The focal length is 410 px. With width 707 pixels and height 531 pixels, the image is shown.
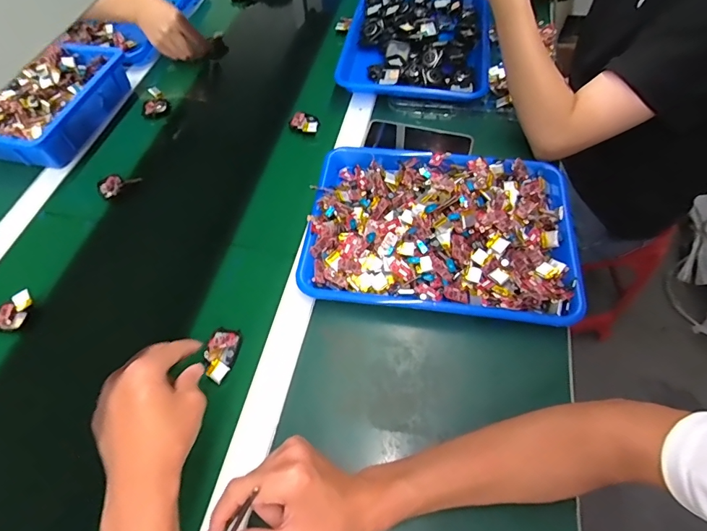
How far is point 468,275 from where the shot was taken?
0.495 meters

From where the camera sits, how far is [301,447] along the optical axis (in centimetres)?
34.4

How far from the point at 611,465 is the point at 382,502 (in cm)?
19.3

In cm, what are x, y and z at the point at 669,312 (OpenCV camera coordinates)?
(86.7, 12.8, 113.6)

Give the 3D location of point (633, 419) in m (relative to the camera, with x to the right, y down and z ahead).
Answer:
(0.238, 0.131, 0.352)

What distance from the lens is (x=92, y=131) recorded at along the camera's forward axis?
679mm

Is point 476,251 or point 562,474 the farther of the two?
point 476,251

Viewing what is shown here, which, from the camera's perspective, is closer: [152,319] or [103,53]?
[152,319]

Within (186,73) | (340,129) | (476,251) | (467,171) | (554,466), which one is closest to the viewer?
(554,466)

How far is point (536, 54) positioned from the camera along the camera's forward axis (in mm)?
557

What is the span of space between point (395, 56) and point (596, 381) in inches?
41.30

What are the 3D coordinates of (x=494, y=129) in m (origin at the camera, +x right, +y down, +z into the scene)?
(0.223, -0.216, 0.657)

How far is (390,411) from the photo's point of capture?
1.412 ft

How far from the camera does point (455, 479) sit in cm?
35.4

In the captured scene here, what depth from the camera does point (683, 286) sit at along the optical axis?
3.515 ft

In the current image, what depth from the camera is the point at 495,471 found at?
354mm

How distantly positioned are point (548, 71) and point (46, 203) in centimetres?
74.3

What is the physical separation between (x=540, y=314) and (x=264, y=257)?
0.339m

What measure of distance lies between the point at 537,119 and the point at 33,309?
2.414 ft

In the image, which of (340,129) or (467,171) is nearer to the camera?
(467,171)

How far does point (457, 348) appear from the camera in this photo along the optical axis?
1.564ft

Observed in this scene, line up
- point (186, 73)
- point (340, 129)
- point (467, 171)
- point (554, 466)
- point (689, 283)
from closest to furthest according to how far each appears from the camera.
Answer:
point (554, 466) → point (467, 171) → point (340, 129) → point (186, 73) → point (689, 283)

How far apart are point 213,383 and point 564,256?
435 millimetres
